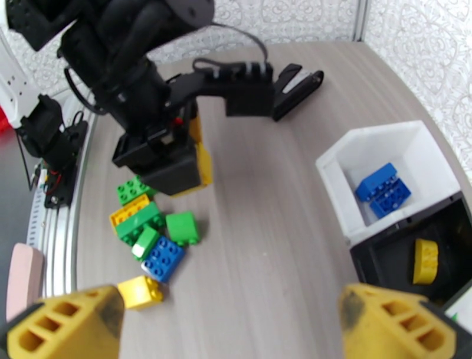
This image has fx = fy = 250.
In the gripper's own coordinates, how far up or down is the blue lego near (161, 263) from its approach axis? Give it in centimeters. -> The gripper's vertical error to the blue lego near (161, 263), expressed in its own frame, is 12.3 cm down.
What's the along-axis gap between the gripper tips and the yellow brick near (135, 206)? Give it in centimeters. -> Still 21.6 cm.
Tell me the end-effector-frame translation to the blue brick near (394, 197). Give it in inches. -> It's 8.5 in right, 2.5 in down and 7.1 in forward in the gripper's frame.
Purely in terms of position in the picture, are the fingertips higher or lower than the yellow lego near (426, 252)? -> The fingertips are lower in the picture.
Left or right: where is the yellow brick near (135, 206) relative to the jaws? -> Left.
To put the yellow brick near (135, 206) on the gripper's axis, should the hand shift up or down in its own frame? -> Go down.
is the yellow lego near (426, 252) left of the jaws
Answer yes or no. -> no
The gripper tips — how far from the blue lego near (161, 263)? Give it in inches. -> roughly 8.0 in
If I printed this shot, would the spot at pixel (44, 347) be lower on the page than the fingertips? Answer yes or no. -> Yes.
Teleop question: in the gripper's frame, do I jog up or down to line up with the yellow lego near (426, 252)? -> Shift down.
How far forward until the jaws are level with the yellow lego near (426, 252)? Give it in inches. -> The yellow lego near (426, 252): 4.1 in.
